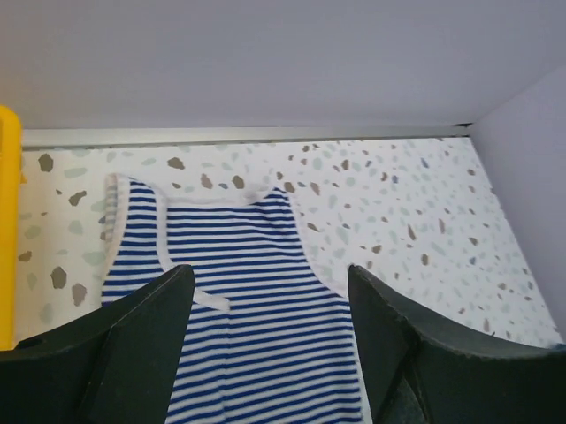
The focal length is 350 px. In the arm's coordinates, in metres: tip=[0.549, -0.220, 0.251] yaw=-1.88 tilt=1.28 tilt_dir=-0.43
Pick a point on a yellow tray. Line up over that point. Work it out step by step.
Yellow tray: pixel (11, 128)
Where the gripper would land: (184, 325)
Offset right in the picture ≈ -0.171 m
Offset up in the picture ≈ 0.145 m
Picture right, in the arm's axes = (cos(yaw), sin(yaw)) = (cos(-1.88), sin(-1.88)) = (-0.304, -0.953)
Picture up, in the arm's axes = (-sin(yaw), cos(yaw)) = (0.953, -0.304)
Move = offset right * picture right + offset up * picture up = -0.171 * (-0.304, -0.953) + 0.145 * (0.953, -0.304) = (0.190, 0.119) m
Target = tip + move = (0.549, -0.220) + (0.190, 0.119) = (0.739, -0.101) m
Distance to move = sqrt(0.190^2 + 0.119^2) = 0.224 m
Lined up before moving (within 0.02 m)? 0.224 >= 0.02, so no
